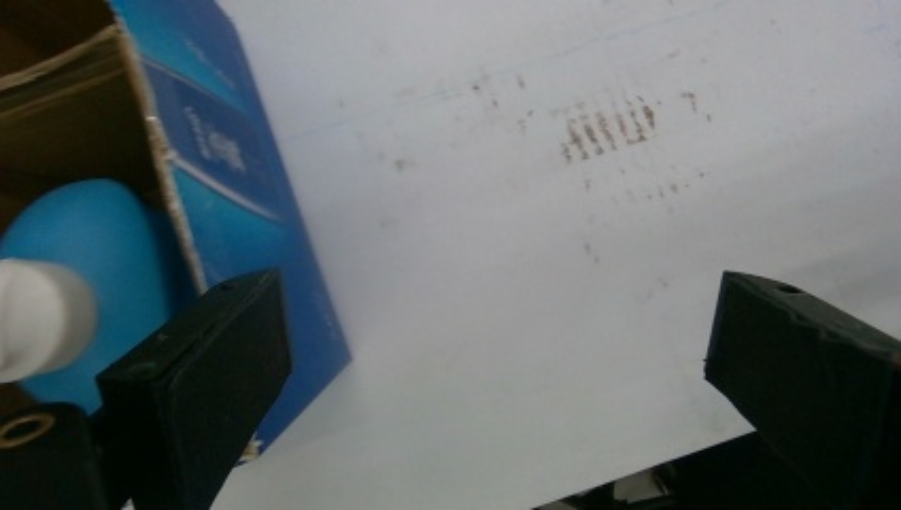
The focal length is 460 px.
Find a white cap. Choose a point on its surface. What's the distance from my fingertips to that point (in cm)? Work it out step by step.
Where the fingertips would meet: pixel (490, 286), depth: about 11.4 cm
White cap: pixel (37, 319), depth: about 12.1 cm
Forward = object depth - fingertip depth = 12.1 - 11.4 = 0.7 cm
Right of the fingertips: about -11.9 cm
Down from the fingertips: about 1.0 cm
Total distance = sqrt(forward^2 + right^2 + down^2) = sqrt(0.7^2 + (-11.9)^2 + 1.0^2) = 12.0 cm
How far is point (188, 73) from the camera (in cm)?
19.7
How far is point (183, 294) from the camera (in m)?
0.166
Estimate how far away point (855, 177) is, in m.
0.333
